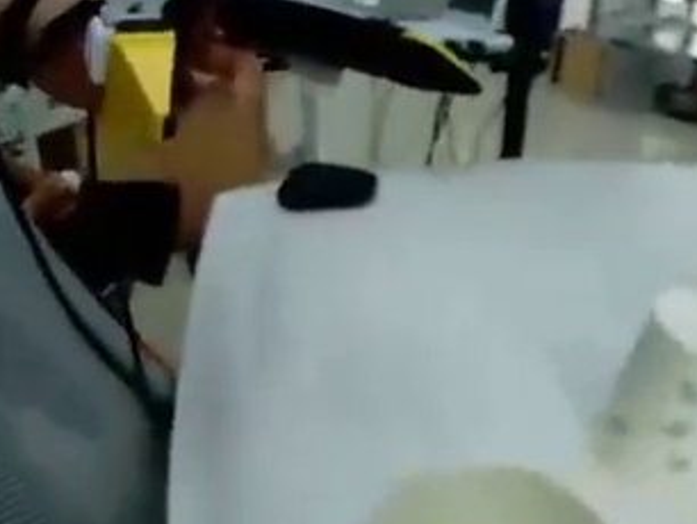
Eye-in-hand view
Operator: Please tell me the depth of the surface at (x=618, y=119) as seen from the camera.
a) 711.7 cm
b) 406.4 cm
Robot: b) 406.4 cm
Operator: What distance separates the surface at (x=618, y=119) from the surface at (x=588, y=108)?
a) 176.5 cm
b) 39.8 cm
c) 83.8 cm
d) 18.9 cm
Robot: b) 39.8 cm
Operator: What's the straight distance from the surface at (x=629, y=137) over to the surface at (x=142, y=506)?
a) 431.3 cm
b) 200.6 cm
Robot: a) 431.3 cm
Operator: For this image, determine the depth of the surface at (x=142, y=506).
a) 20.9 cm
b) 46.0 cm
Robot: a) 20.9 cm
Operator: Compute the depth of the surface at (x=629, y=137) in camera coordinates.
a) 566.0 cm
b) 355.4 cm
Robot: b) 355.4 cm
